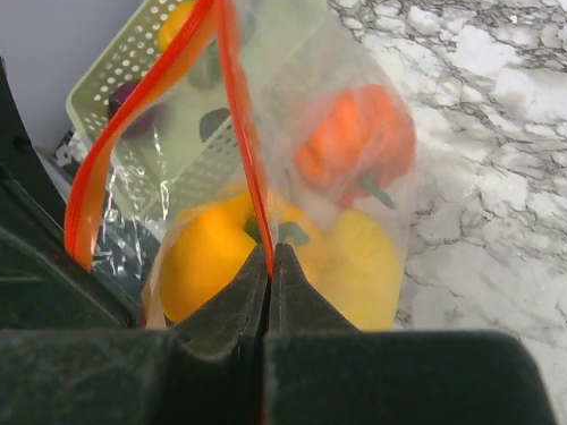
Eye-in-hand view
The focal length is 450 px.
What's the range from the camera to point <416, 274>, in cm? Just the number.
40.7

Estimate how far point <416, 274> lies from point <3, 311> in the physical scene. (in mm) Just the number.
330

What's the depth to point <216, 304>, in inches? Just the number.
3.7

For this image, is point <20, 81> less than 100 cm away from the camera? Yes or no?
yes

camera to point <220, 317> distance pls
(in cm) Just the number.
8.6

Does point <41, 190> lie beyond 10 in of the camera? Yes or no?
no

